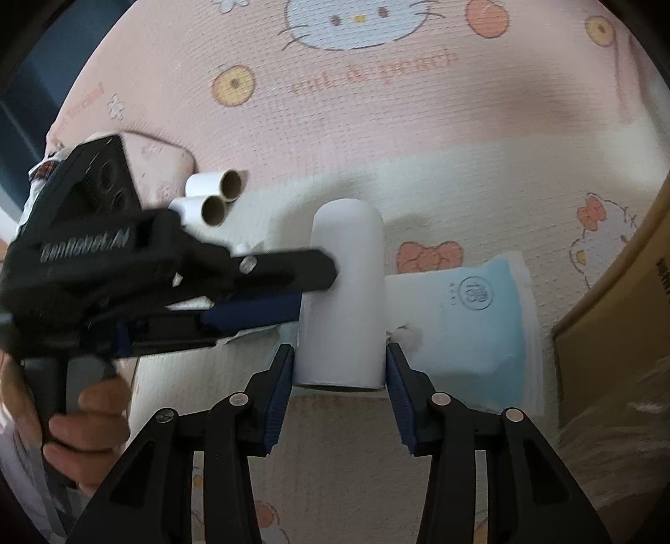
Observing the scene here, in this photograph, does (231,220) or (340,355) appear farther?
(231,220)

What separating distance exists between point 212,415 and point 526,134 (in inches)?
16.18

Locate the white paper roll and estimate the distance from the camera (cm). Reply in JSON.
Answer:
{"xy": [344, 293], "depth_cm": 11.7}

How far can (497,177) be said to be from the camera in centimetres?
25.6

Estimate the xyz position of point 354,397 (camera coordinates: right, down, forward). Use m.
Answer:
(0.017, 0.104, 0.213)

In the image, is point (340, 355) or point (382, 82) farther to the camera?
point (382, 82)

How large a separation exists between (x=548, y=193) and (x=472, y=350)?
0.224 m

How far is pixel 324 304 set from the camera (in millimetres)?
116

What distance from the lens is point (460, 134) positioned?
26.6 cm

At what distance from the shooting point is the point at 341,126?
293 millimetres

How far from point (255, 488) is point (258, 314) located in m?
0.206

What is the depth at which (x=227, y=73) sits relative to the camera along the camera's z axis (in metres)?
0.244

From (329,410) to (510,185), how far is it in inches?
12.69

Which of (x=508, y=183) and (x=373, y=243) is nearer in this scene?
(x=373, y=243)

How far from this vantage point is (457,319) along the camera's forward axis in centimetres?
20.3

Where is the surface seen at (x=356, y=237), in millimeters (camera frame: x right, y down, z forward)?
(10, -21, 127)

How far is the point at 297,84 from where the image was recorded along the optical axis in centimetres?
26.1

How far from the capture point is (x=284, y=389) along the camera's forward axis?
0.095 meters

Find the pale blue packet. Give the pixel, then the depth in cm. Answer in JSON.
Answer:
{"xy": [469, 318], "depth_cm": 20.1}
